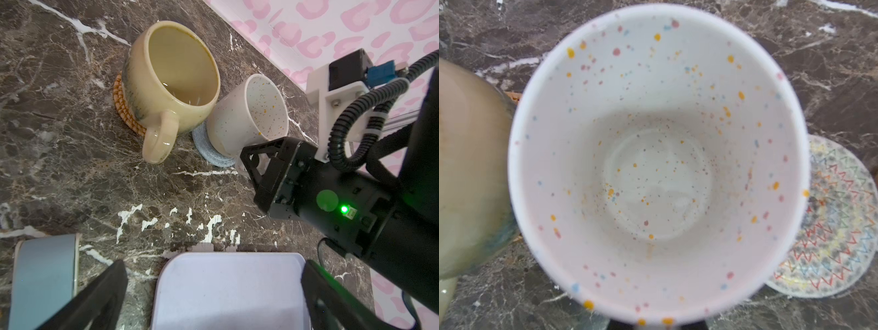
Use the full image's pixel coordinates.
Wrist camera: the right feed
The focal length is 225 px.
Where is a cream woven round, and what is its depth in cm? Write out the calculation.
Position in the image: (838, 217)
Opposite edges: (814, 298), (855, 156)
Size in the image = sqrt((855 - 814)^2 + (298 - 156)^2) = 148 px
True size ≈ 9.6 cm
Distance = focal length * true size / size in the image = 225 * 9.6 / 148 = 14.6 cm
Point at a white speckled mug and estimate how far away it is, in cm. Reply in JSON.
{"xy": [658, 161], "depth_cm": 14.3}
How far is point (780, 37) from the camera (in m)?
0.179
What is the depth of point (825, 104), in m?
0.172
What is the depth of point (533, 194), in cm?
7.1
